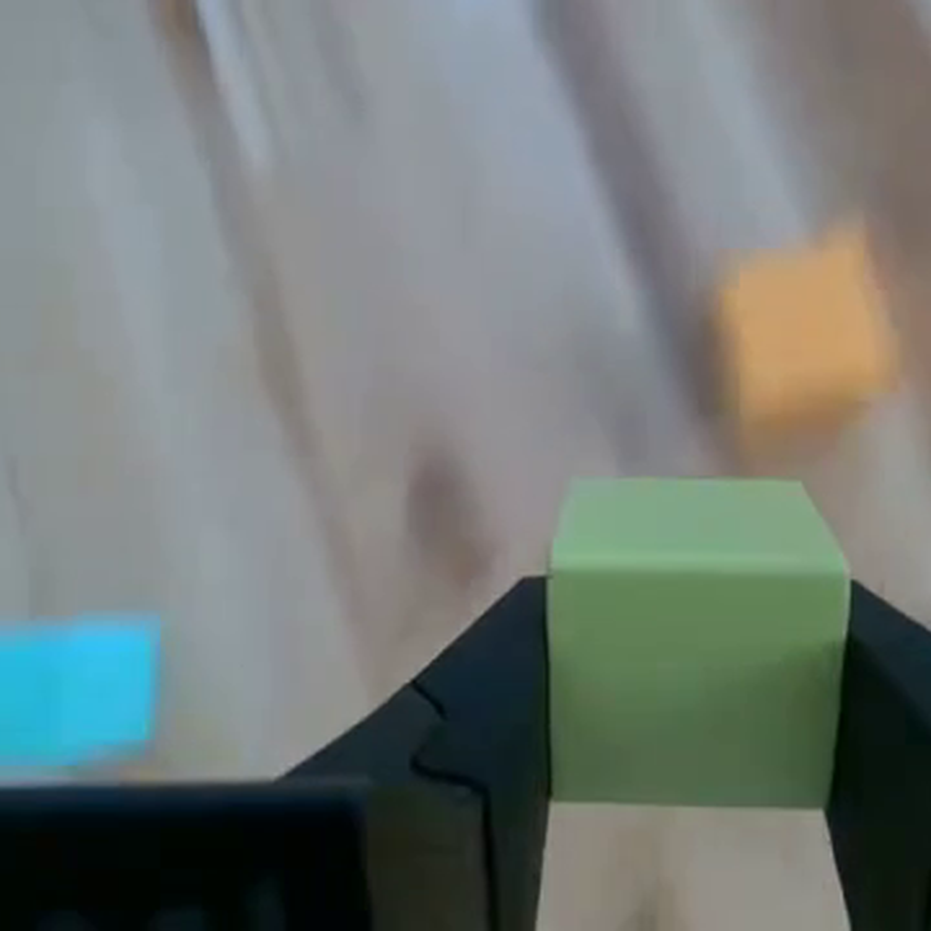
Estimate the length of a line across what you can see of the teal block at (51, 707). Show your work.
True span ≈ 3.1 cm
Edge pixels: (51, 624), (51, 766)
Apparent span = 766 - 624 = 142 px
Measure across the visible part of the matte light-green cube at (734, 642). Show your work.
True span ≈ 3.0 cm
Edge pixels: (548, 639), (843, 645)
Apparent span = √((843 - 548)² + (645 - 639)²) = 295 px
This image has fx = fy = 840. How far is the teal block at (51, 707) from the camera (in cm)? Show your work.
Distance = focal length · true span / apparent span = 840 · 3.1 / 142 = 18.3 cm
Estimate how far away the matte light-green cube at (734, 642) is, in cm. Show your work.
Distance = focal length · true span / apparent span = 840 · 3.0 / 295 = 8.5 cm
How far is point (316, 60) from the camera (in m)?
0.23
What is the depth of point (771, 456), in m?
0.19
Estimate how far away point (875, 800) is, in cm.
7.5
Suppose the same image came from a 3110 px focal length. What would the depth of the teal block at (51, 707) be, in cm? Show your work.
Distance = focal length · true span / apparent span = 3110 · 3.1 / 142 = 67.9 cm
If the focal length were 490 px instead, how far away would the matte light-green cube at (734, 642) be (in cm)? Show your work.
Distance = focal length · true span / apparent span = 490 · 3.0 / 295 = 5.0 cm
